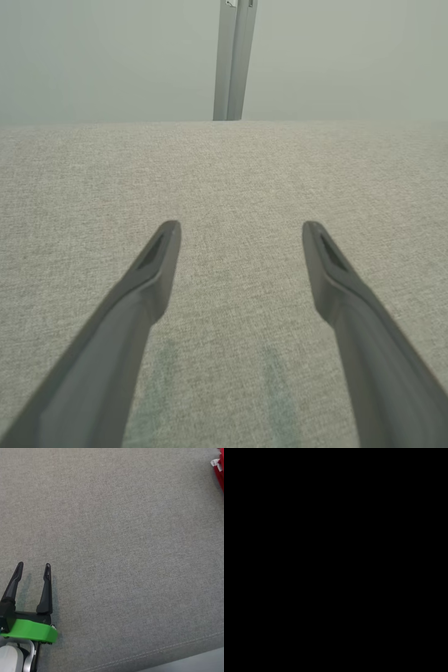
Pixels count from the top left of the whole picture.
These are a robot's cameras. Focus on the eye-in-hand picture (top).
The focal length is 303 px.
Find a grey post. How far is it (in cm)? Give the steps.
Position in the image: (233, 62)
Edge pixels: (216, 59), (248, 61)
Size in pixels = sqrt((248 - 216)^2 + (61 - 59)^2) = 32 px
Real size ≈ 6.6 cm
Distance from the camera = focal length * real size / size in pixels = 303 * 6.6 / 32 = 62.5 cm
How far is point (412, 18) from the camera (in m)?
0.629
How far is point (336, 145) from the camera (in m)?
0.322
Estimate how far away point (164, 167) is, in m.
0.247
